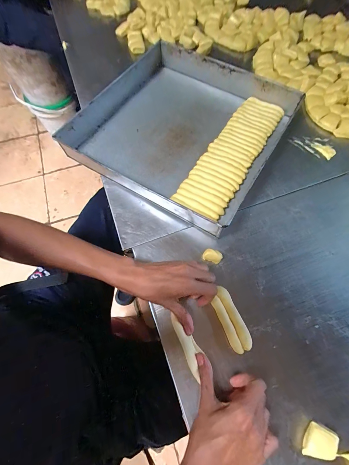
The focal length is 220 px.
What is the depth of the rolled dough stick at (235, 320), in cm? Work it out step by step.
Edges: (220, 286), (250, 349)
Actual size: about 11.7 cm
Apparent size = sqrt((250 - 220)^2 + (349 - 286)^2) = 70 px
Depth = focal length * actual size / apparent size = 220 * 11.7 / 70 = 36.8 cm
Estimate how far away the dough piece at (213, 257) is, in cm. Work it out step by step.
Edges: (202, 253), (222, 259)
Actual size: about 3.8 cm
Apparent size = sqrt((222 - 202)^2 + (259 - 253)^2) = 21 px
Depth = focal length * actual size / apparent size = 220 * 3.8 / 21 = 39.8 cm
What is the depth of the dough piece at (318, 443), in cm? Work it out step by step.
Edges: (303, 436), (338, 445)
Actual size: about 5.1 cm
Apparent size = sqrt((338 - 303)^2 + (445 - 436)^2) = 36 px
Depth = focal length * actual size / apparent size = 220 * 5.1 / 36 = 31.2 cm
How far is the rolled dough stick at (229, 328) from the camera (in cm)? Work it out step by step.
Edges: (214, 296), (241, 354)
Actual size: about 10.4 cm
Apparent size = sqrt((241 - 214)^2 + (354 - 296)^2) = 64 px
Depth = focal length * actual size / apparent size = 220 * 10.4 / 64 = 35.8 cm
